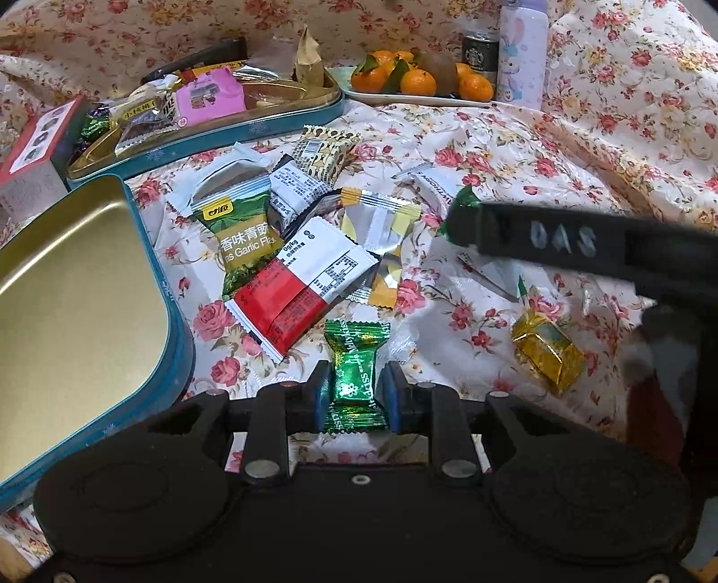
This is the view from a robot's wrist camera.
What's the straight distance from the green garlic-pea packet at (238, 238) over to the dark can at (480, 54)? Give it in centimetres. 40.4
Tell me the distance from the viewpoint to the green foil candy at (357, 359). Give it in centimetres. 15.1
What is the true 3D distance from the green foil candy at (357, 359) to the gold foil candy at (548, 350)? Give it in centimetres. 10.6
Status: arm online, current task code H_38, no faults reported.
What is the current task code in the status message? The current task code is H_38.
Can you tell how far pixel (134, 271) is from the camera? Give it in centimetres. 19.6
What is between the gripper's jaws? A shiny green wrapped snack
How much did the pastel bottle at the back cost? The photo can't show what the bottle cost.
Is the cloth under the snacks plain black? No, it is a pale cloth with a floral pattern.
